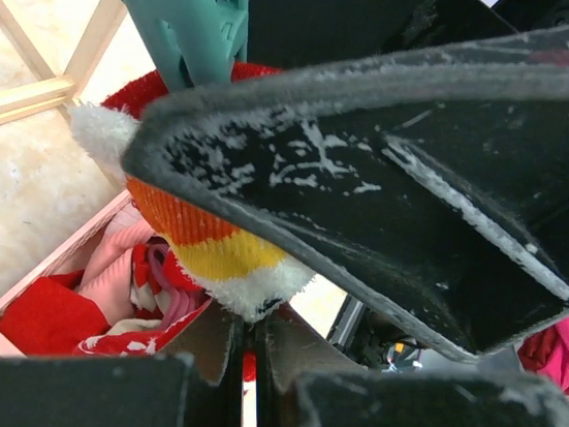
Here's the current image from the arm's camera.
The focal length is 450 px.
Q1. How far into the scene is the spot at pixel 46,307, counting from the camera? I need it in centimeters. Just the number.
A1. 34.1

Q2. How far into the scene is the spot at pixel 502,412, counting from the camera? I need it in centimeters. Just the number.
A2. 3.2

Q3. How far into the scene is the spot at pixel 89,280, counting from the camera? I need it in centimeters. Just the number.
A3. 39.6

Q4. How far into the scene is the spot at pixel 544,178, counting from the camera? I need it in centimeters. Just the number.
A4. 7.5

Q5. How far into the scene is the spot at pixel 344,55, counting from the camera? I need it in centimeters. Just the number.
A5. 12.4

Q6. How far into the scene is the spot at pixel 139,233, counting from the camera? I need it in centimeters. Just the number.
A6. 41.7

